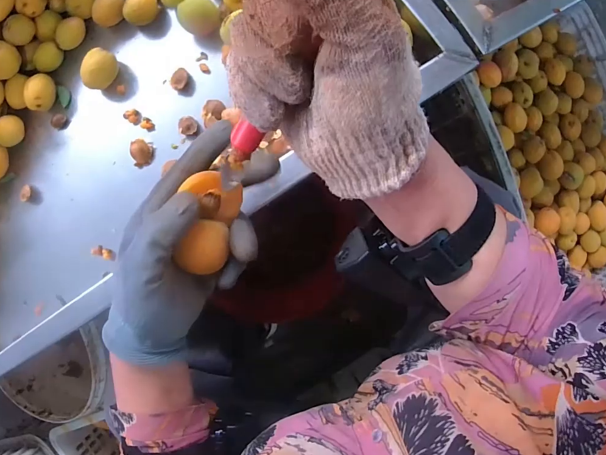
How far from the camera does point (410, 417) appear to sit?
22.3 centimetres

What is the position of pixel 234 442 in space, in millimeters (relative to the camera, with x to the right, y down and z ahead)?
(-55, 192, 291)

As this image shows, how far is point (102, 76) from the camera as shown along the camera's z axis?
0.323 meters

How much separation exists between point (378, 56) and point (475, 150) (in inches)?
19.10

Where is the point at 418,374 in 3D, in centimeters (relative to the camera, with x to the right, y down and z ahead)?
(8.6, 10.7, 25.1)

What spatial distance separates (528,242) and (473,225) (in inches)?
2.21

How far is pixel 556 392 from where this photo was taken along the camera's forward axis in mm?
168

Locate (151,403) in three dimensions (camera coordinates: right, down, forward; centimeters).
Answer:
(-11.0, 13.5, 24.5)

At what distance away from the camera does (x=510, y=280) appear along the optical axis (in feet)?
0.695

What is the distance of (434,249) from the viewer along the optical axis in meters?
0.209

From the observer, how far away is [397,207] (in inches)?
7.93

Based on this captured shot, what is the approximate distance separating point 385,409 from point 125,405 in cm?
19.5

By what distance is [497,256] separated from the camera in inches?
8.16

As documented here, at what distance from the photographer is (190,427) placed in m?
0.262

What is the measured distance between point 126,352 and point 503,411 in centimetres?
24.6

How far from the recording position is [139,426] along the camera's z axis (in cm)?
23.8
